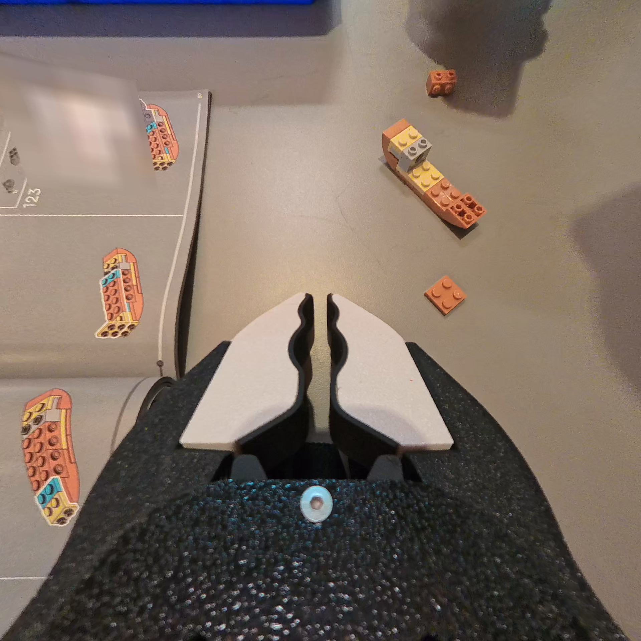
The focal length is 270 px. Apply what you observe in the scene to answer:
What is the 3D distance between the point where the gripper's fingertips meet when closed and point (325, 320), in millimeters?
12

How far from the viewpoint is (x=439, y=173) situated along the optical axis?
15.6 centimetres

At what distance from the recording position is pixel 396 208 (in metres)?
0.162

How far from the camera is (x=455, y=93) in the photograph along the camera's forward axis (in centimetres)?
18.1

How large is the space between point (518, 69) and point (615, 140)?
0.260 feet

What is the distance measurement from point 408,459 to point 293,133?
0.630 ft

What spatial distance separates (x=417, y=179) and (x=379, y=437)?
0.152 meters

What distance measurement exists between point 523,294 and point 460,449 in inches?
5.02

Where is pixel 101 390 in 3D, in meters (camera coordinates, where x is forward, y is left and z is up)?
(0.111, 0.090, -0.029)

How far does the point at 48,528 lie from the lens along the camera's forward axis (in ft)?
0.318

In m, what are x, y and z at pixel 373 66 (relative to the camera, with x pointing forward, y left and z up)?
(0.185, -0.036, 0.175)

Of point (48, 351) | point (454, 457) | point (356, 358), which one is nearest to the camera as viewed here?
point (454, 457)

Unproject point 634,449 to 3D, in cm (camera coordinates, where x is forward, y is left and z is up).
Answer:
(13.2, -15.4, -6.3)

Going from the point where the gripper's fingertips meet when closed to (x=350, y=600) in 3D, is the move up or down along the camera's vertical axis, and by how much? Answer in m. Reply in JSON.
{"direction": "down", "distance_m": 0.052}

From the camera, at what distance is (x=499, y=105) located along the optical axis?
0.586 feet

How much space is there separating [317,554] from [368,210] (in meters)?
0.160

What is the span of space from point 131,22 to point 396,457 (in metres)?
0.316

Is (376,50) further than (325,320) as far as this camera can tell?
Yes

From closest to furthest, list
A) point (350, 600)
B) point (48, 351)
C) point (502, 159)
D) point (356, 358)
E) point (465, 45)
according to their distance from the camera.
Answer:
point (350, 600) < point (356, 358) < point (48, 351) < point (502, 159) < point (465, 45)

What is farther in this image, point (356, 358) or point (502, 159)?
point (502, 159)

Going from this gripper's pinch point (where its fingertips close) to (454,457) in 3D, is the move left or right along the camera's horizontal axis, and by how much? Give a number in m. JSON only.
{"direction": "right", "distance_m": 0.031}

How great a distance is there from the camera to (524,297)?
0.149m

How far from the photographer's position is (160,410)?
0.229 ft

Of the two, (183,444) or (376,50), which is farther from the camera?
(376,50)

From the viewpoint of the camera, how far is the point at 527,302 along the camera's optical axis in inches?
5.86

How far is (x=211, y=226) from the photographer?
158 millimetres

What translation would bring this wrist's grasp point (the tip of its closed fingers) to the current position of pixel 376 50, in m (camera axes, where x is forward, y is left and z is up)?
(0.046, -0.040, 0.178)
